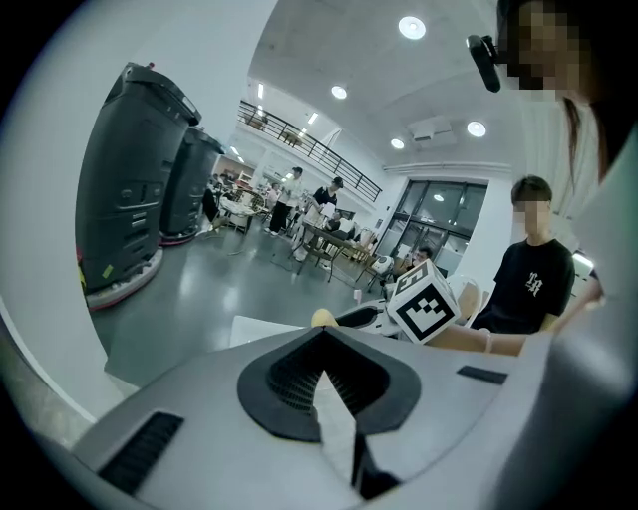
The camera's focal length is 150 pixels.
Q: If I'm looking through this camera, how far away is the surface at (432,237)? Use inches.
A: 176.0 in
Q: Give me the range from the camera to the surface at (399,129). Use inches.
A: 167.1 in
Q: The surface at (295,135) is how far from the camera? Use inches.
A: 189.7 in
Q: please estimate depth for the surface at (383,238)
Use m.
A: 6.129 m
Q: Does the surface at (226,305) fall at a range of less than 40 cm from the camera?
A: no
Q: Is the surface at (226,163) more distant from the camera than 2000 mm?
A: yes
